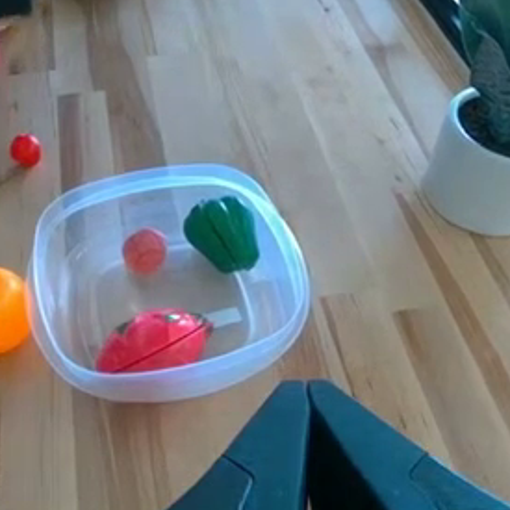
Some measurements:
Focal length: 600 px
Out of the green pepper at (219,219) and the small red tomato at (26,145), the one further from the camera is the small red tomato.
In reality, the green pepper at (219,219) is 5.7 centimetres wide.
